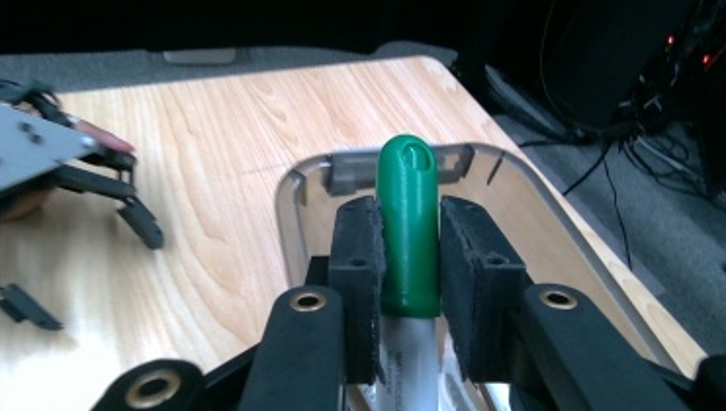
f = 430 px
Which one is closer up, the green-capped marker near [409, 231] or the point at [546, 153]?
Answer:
green-capped marker near [409, 231]
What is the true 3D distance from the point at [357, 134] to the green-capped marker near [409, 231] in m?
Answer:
0.370
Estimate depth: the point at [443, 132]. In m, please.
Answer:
0.487
